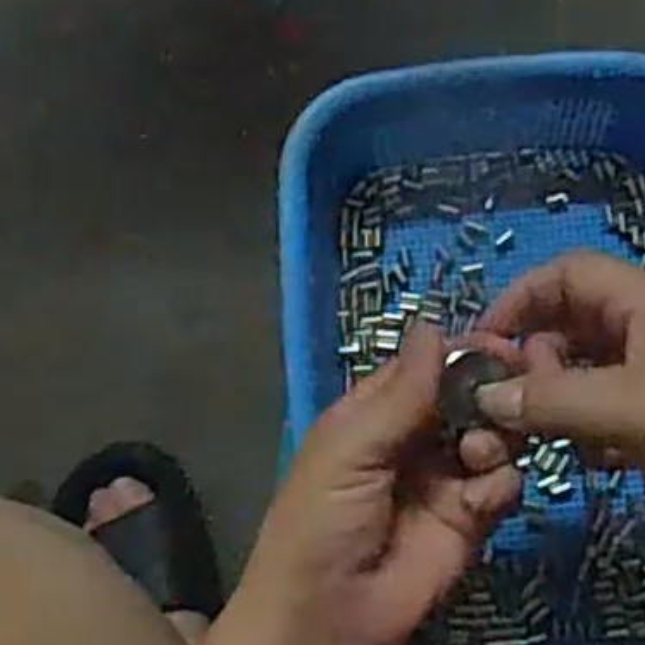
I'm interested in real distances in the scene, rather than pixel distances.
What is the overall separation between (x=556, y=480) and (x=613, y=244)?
12.5 cm

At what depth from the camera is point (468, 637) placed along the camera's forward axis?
19.38 inches

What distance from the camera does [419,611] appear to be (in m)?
0.374

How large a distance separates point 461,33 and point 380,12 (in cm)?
8.0

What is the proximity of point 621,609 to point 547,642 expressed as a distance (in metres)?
0.039

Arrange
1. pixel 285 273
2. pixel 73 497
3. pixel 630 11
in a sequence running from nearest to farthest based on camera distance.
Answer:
pixel 285 273, pixel 73 497, pixel 630 11

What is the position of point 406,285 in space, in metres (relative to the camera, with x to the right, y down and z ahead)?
(0.042, -0.019, 0.530)

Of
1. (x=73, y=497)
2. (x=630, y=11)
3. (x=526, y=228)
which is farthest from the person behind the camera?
(x=630, y=11)

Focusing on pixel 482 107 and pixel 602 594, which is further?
pixel 482 107

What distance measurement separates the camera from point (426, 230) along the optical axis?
53.7 centimetres

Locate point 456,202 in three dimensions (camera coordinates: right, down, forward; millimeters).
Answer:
(69, -62, 537)

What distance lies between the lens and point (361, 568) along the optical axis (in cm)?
36.4

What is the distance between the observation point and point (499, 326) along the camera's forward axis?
0.392 meters

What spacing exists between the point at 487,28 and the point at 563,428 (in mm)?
692

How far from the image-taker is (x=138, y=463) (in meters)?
0.752

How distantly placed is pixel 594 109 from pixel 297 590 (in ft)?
1.001

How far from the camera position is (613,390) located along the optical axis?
0.350 meters

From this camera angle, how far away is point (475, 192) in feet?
1.763

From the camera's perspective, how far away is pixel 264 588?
359mm

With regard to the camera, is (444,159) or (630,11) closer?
(444,159)

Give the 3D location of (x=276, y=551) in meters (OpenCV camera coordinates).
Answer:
(-0.016, 0.079, 0.363)

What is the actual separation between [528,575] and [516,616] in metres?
0.020
